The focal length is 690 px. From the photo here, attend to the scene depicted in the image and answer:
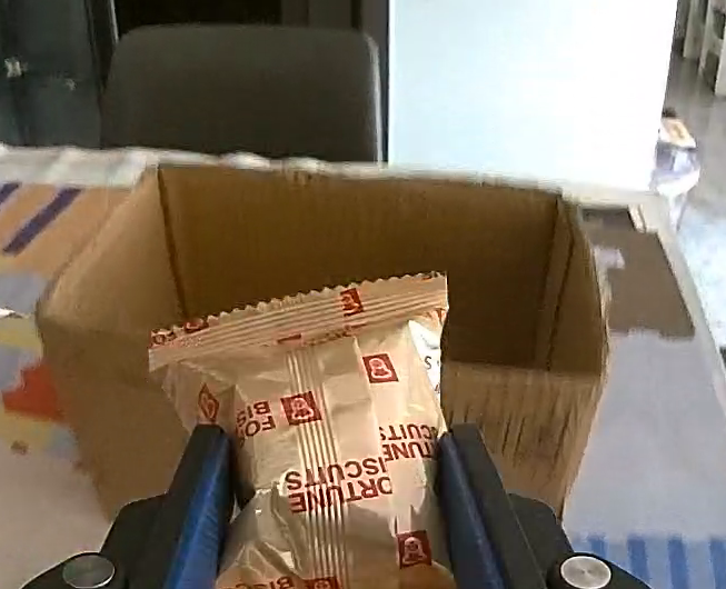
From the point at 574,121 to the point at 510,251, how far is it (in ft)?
3.81

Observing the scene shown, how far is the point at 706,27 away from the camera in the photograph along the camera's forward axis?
3.26m

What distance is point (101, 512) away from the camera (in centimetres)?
35.8

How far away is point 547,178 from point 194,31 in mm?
929

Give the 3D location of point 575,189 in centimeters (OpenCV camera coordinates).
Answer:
(22.0, -10.6, 67.9)

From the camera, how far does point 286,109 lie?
32.09 inches

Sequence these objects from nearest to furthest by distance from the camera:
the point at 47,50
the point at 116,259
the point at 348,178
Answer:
the point at 116,259, the point at 348,178, the point at 47,50

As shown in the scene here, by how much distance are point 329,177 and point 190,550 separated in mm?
296

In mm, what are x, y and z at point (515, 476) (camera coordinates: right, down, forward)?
(61, 73, 263)

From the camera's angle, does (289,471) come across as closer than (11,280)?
Yes

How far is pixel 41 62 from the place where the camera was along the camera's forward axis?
171.8 centimetres

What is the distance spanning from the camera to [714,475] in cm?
37.5

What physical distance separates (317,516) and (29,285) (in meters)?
0.52

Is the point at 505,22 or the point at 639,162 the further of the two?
the point at 639,162

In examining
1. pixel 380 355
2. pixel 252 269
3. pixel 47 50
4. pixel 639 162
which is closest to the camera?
pixel 380 355

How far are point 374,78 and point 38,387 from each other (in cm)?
53.9

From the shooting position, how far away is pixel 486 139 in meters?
1.47

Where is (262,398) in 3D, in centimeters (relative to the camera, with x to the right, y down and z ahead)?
(-1.7, 1.8, 11.7)

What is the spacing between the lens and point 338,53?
2.607 feet

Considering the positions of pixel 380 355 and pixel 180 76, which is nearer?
pixel 380 355

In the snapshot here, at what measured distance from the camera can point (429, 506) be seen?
10.8cm

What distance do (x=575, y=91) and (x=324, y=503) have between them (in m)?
1.43

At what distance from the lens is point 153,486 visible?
1.033 ft
